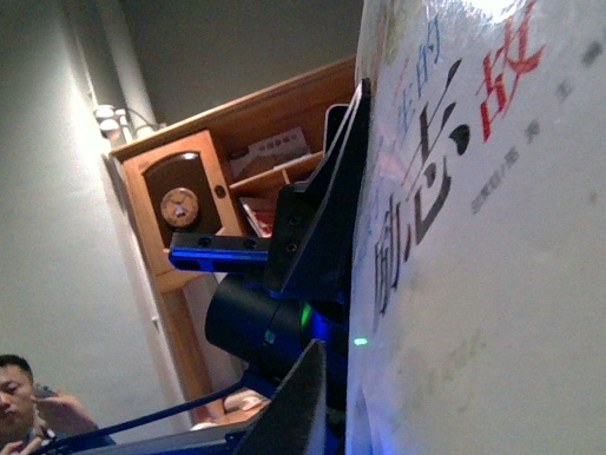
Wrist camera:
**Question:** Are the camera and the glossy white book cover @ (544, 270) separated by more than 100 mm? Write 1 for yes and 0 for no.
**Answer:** 0

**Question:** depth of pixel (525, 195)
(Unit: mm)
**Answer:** 67 mm

